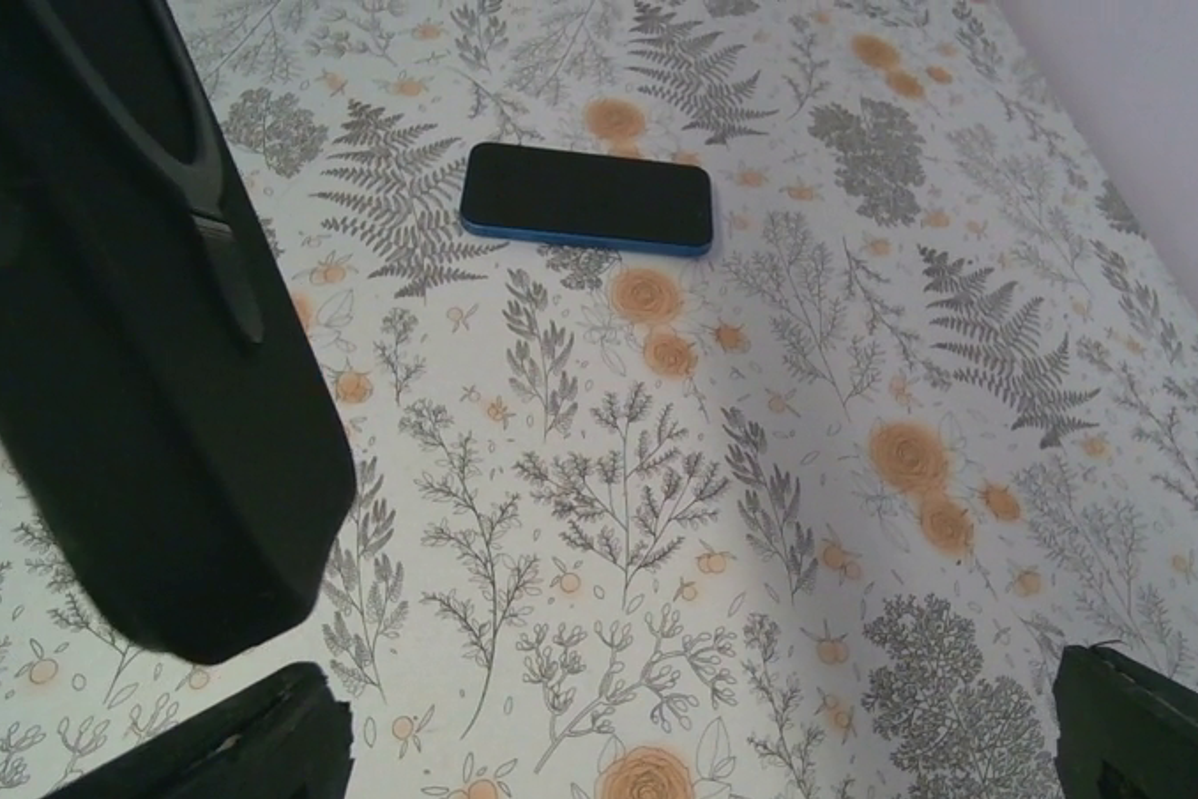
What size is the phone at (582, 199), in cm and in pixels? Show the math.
Actual span ~ 14.8 cm
Edges: (464, 186), (715, 215)
Apparent span = sqrt((715 - 464)**2 + (215 - 186)**2) = 253 px
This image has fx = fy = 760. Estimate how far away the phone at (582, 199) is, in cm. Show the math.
Depth = focal length * actual span / apparent span = 760 * 14.8 / 253 = 44.5 cm
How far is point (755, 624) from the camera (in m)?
0.353
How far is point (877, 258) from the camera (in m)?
0.485
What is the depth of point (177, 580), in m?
0.066
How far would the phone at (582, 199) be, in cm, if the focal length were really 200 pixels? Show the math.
Depth = focal length * actual span / apparent span = 200 * 14.8 / 253 = 11.7 cm
